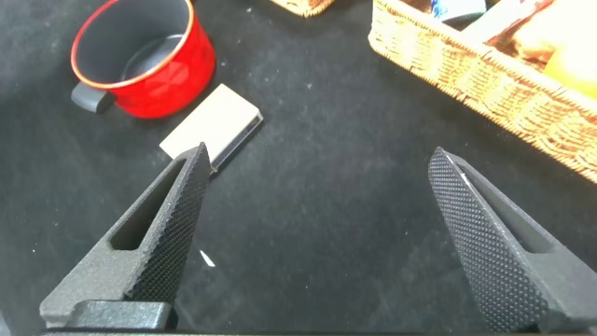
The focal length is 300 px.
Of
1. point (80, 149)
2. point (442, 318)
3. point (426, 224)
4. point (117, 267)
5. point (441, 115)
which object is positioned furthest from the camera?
point (80, 149)

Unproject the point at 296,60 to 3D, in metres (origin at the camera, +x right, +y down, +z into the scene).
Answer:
(0.000, -0.129, 0.350)

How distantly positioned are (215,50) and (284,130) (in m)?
0.157

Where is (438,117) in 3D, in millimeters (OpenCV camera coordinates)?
(136, -52, 288)

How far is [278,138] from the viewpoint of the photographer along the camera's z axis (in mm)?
314

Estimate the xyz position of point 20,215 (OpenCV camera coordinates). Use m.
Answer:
(-0.317, 0.050, 0.343)

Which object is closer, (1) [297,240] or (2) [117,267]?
(2) [117,267]

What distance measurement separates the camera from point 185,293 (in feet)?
0.890

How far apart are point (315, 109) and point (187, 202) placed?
9.35 inches

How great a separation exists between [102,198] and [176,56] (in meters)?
0.173

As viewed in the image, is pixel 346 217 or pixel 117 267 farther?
pixel 346 217

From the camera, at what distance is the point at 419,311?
0.231 m

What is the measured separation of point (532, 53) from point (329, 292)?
0.934 feet

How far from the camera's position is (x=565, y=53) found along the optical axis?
248mm

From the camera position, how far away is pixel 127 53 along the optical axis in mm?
400

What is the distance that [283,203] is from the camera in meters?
0.286

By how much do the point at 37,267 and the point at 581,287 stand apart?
1.384 feet

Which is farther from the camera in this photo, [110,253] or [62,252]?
[62,252]

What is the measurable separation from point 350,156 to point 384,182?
0.041m

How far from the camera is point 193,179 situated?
10.7cm

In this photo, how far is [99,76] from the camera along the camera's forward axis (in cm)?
35.6

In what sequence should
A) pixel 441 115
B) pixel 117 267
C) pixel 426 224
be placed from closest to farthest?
pixel 117 267 < pixel 426 224 < pixel 441 115

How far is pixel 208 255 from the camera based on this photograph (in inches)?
11.08
